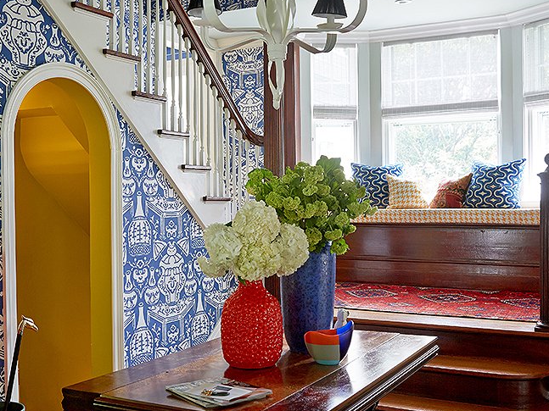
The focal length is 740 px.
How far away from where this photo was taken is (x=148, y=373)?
7.31 ft

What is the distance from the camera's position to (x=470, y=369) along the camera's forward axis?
409cm

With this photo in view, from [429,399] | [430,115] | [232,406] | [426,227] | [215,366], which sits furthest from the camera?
[430,115]

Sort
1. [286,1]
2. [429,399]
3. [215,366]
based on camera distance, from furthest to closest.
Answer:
[429,399]
[286,1]
[215,366]

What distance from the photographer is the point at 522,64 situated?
7.13 m

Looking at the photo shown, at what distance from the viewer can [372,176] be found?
737 cm

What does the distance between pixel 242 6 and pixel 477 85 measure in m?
2.78

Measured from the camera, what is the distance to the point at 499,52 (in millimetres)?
7262

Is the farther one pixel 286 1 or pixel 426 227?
pixel 426 227

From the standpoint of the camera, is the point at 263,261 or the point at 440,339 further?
the point at 440,339

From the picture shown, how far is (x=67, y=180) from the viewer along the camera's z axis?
15.8 ft

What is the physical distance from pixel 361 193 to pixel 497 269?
3921 mm

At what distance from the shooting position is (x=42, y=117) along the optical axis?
4.76m

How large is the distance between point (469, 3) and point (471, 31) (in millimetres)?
769

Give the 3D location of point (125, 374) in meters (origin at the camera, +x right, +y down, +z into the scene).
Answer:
(-0.46, 0.52, 2.21)

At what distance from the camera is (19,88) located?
10.9ft

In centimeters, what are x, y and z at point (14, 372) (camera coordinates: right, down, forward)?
(-109, 70, 303)

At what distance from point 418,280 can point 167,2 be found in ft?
10.9

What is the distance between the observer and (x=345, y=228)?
99.2 inches

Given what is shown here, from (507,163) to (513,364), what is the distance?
10.8 ft

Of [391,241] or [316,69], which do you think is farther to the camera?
[316,69]

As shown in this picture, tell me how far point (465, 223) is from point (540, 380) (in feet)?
7.72

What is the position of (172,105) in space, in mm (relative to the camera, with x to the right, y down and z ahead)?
(-606, -595, 4373)
